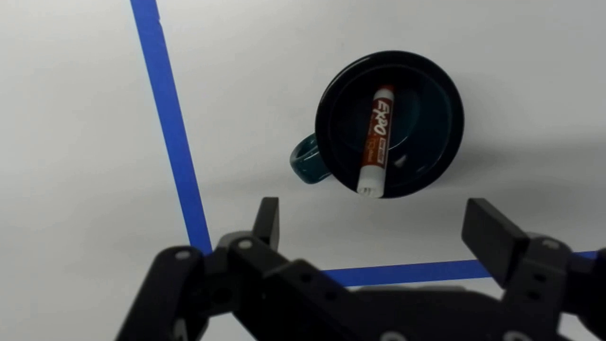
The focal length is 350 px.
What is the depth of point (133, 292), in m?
0.417
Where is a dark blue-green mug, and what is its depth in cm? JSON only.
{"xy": [428, 119], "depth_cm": 28.1}
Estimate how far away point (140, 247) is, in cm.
39.4
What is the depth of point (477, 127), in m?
0.327
